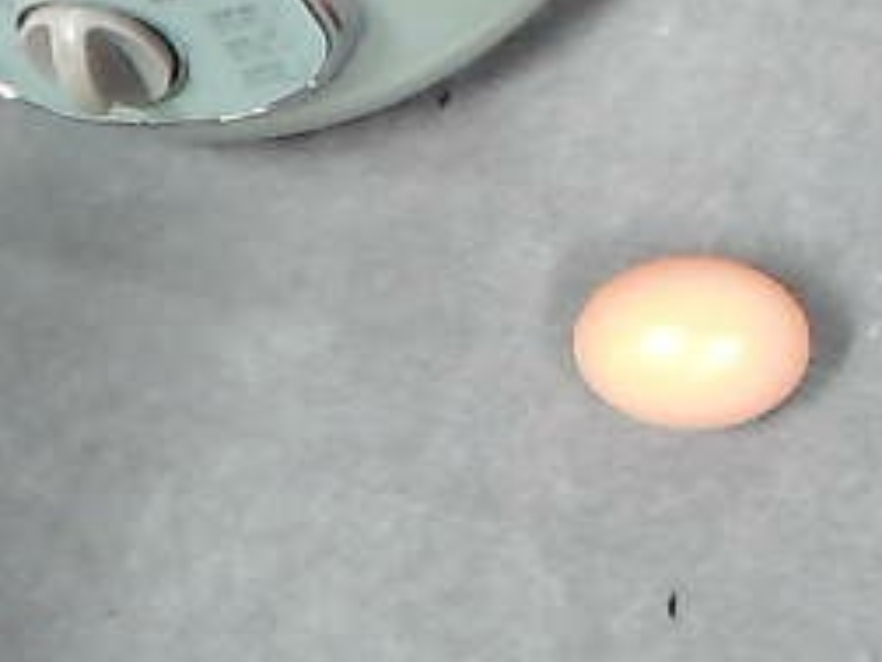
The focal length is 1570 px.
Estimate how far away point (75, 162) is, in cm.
48.9
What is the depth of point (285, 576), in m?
0.414
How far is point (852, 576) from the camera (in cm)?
38.3
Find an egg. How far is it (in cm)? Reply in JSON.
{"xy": [691, 341], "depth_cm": 38.0}
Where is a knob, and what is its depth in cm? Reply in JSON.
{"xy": [99, 54], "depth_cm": 38.6}
